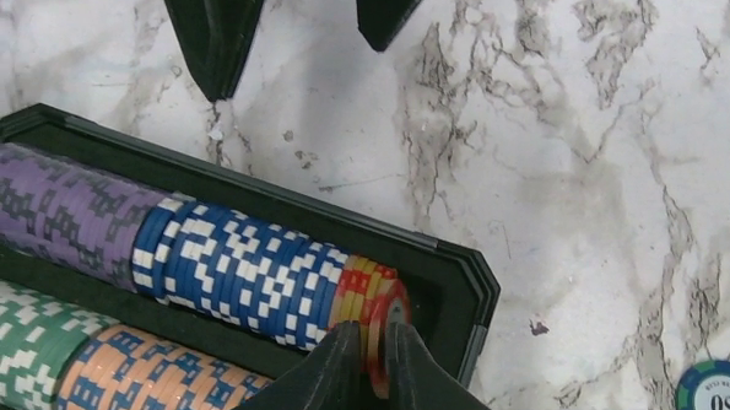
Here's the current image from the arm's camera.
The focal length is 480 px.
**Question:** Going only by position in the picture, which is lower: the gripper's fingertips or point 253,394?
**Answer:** Point 253,394.

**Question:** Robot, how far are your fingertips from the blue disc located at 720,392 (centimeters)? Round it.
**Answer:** Roughly 17 cm.

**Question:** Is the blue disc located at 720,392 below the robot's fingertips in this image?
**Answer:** Yes.

